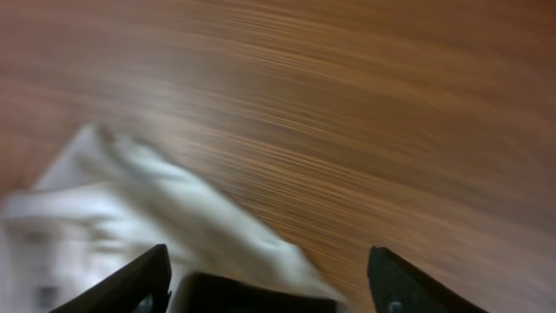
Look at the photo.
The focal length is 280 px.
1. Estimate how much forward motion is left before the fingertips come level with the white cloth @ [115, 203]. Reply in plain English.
The approach-axis offset between the TCP and the white cloth @ [115, 203] is 0.095 m.
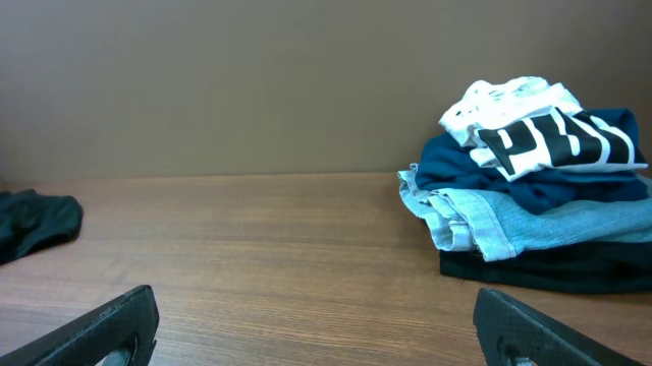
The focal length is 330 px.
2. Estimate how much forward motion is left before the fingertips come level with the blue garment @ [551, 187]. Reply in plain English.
The approach-axis offset between the TCP and the blue garment @ [551, 187] is 0.240 m.
